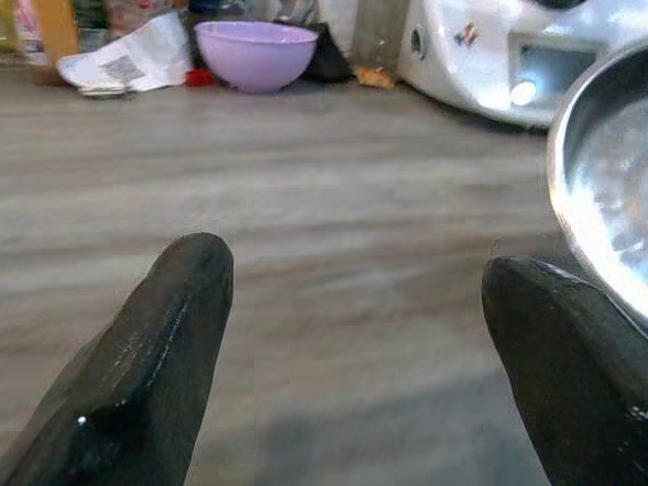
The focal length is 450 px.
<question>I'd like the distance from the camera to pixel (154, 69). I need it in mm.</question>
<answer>487 millimetres.</answer>
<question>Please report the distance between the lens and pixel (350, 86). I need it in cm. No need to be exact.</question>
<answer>54 centimetres.</answer>
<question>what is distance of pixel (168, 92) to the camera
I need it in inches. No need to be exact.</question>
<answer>18 inches.</answer>
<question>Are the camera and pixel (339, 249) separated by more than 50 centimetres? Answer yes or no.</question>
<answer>No.</answer>
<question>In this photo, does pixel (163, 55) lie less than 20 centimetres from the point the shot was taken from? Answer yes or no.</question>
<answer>No.</answer>
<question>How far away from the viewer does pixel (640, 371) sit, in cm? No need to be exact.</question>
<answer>6 centimetres.</answer>
